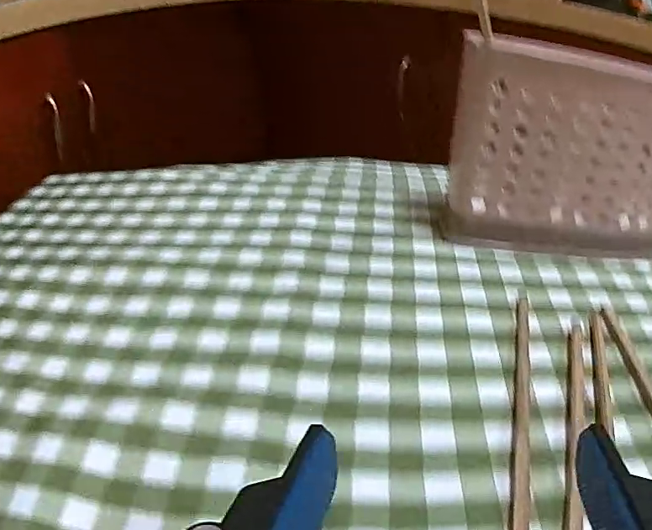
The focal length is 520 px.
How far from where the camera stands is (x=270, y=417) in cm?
22.1

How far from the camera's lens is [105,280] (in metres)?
0.319

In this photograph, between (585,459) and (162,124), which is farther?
(162,124)

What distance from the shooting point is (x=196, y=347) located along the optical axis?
26.3 centimetres

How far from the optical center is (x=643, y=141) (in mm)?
296

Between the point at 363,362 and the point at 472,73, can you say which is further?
the point at 472,73

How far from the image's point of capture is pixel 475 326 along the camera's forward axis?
0.277 meters

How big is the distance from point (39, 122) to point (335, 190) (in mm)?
408

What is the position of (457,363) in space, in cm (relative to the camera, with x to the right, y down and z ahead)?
(6.5, 4.9, 25.1)

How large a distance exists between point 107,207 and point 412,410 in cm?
32.2

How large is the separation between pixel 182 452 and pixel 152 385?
0.047 meters

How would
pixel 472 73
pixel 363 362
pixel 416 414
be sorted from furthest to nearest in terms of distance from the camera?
1. pixel 472 73
2. pixel 363 362
3. pixel 416 414

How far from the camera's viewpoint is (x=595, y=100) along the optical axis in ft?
0.941

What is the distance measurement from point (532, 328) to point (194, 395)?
18.6cm

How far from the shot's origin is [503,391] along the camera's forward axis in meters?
0.232

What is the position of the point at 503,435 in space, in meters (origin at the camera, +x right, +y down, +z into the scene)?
(0.076, 0.075, 0.207)

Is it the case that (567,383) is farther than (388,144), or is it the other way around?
(388,144)

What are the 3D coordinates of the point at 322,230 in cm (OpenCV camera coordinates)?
(-0.3, -2.5, 37.6)

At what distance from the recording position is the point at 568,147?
1.009 feet

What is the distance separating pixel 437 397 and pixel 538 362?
0.064 meters

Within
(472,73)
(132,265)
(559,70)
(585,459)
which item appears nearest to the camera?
(585,459)

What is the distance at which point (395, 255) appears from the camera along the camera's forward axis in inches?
13.57

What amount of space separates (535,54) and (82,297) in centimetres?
31.5
